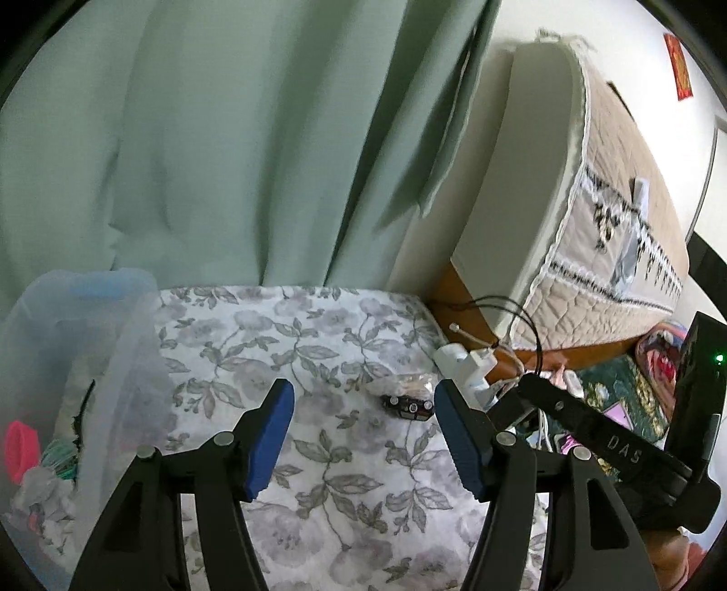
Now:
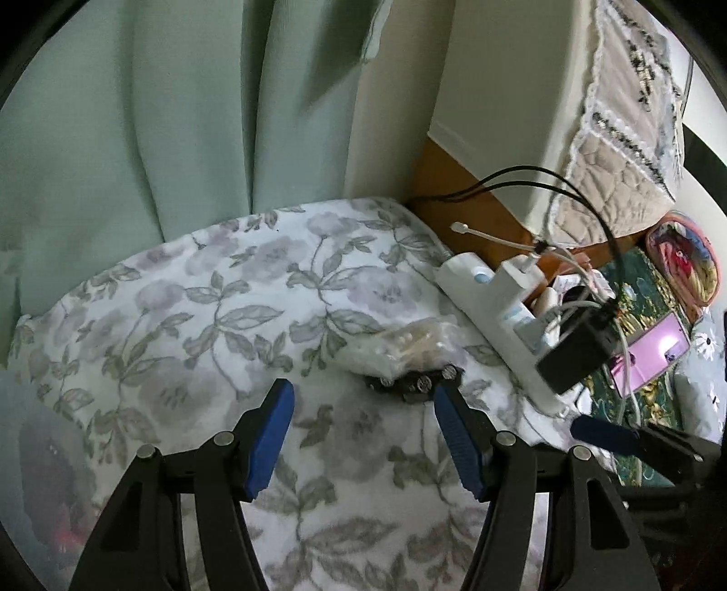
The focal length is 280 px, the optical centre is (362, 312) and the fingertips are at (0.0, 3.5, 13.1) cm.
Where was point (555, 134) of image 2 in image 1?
[521, 277]
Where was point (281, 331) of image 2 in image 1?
[336, 365]
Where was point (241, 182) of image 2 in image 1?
[324, 265]
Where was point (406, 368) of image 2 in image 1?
[406, 393]
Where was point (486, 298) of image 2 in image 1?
[459, 371]
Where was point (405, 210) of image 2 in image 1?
[424, 308]
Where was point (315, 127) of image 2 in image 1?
[379, 241]
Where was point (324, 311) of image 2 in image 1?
[363, 360]
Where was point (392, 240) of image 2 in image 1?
[411, 327]
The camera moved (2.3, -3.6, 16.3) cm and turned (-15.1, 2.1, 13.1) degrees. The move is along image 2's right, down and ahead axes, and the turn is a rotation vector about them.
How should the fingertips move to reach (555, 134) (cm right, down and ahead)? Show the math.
In image 1: (521, 277)
Lens distortion: too large to triangulate
Estimated depth ~ 15.0 cm
Right of the camera ~ 15.7 cm
Down from the camera ~ -14.4 cm
Offset = (right, down, depth) - fingertips = (15.7, -14.4, 15.0) - (0.0, 3.5, 13.1) = (15.7, -17.9, 1.9) cm
Between the fingers? no
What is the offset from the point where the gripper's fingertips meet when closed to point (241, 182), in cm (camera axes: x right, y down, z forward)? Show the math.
In image 1: (324, 265)
Lens distortion: too large to triangulate
Estimated depth ~ 25.6 cm
Right of the camera ~ -13.0 cm
Down from the camera ~ -13.9 cm
Offset = (right, down, depth) - fingertips = (-13.0, -13.9, 25.6) - (0.0, 3.5, 13.1) = (-13.0, -17.4, 12.5) cm
Between the fingers? no
